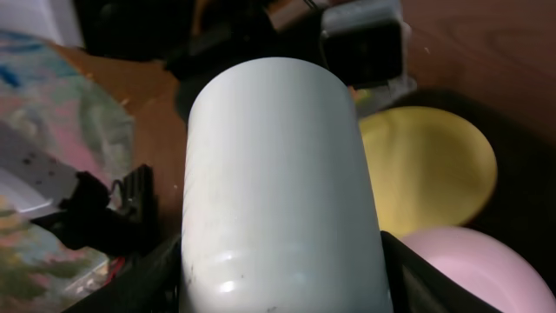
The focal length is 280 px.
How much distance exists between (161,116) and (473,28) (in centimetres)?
72.9

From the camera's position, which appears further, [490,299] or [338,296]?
[490,299]

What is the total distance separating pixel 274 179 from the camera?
81mm

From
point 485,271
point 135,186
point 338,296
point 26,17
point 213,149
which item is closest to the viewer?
point 338,296

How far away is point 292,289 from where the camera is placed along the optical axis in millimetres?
70

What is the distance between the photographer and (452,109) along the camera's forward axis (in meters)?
0.365

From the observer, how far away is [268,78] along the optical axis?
0.098 m

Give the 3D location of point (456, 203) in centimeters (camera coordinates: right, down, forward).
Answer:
(19.0, 5.1, 29.4)

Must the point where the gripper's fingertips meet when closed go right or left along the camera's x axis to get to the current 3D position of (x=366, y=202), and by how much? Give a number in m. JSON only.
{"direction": "right", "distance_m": 0.030}

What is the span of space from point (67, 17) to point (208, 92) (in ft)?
0.488

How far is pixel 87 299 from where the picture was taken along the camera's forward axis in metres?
0.061

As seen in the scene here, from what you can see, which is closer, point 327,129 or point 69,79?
point 327,129

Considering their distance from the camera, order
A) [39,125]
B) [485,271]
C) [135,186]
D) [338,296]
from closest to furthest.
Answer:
[338,296]
[485,271]
[135,186]
[39,125]

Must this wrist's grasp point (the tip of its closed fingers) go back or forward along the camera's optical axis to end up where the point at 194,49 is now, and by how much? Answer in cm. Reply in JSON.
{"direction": "forward", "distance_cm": 6.7}

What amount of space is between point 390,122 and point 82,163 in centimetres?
103.5

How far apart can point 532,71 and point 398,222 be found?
259mm

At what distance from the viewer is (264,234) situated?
0.244 feet

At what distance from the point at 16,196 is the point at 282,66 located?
1.330 feet

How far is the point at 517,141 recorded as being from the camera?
305mm

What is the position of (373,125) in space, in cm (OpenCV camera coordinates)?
(13.6, -4.1, 39.4)

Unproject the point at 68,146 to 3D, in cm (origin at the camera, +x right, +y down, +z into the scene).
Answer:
(-72.4, -3.1, 97.6)

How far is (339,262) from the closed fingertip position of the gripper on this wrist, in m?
0.027

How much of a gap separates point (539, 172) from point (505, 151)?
0.036 metres

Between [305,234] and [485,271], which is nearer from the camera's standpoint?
[305,234]

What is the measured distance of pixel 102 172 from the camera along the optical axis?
101.0 centimetres

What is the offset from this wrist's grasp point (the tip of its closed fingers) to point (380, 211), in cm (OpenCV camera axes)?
(12.3, 3.1, 23.4)

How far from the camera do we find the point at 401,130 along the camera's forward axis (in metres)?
0.375
